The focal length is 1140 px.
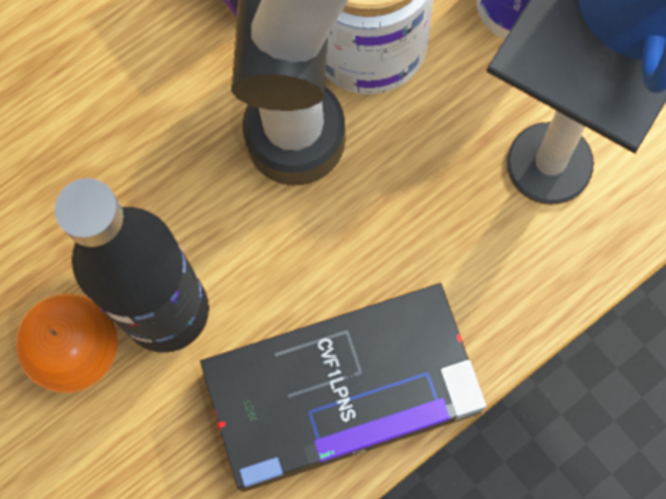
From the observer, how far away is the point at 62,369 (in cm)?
71.6

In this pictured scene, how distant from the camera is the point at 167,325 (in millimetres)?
701

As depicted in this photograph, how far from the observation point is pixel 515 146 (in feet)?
2.606

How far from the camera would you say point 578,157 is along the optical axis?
0.791m

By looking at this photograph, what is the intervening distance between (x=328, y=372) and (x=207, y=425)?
9.4 cm

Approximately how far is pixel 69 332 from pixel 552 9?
13.95 inches

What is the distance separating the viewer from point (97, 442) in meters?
0.756

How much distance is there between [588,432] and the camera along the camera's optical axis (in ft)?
4.459

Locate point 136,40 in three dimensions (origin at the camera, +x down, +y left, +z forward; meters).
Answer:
(-0.152, 0.144, 0.833)

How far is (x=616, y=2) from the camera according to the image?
1.776 ft

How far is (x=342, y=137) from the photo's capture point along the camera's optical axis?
0.775 metres

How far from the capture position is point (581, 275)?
2.547 feet

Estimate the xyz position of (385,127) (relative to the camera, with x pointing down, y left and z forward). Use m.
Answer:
(-0.087, -0.038, 0.809)

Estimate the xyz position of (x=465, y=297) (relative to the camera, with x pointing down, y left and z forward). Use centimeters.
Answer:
(3.3, -9.0, 77.5)
